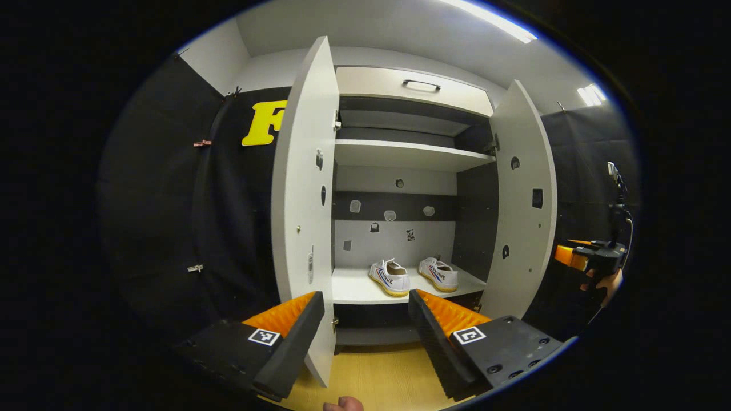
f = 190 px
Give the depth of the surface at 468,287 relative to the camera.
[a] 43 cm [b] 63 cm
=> [a] 43 cm
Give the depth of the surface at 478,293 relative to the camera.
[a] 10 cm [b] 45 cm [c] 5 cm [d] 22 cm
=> [b] 45 cm
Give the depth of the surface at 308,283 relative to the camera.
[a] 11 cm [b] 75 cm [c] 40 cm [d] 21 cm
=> [d] 21 cm
